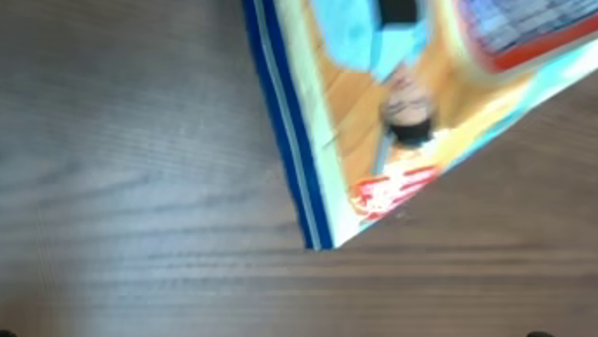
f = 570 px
Q: Which is at less depth: the point at x=522, y=226 or the point at x=4, y=79?
A: the point at x=4, y=79
Q: How far from the camera would you say the point at x=87, y=44 is?
A: ~21.7 centimeters
Q: For this image, determine the depth of the point at x=465, y=164.
A: ~29.3 centimeters
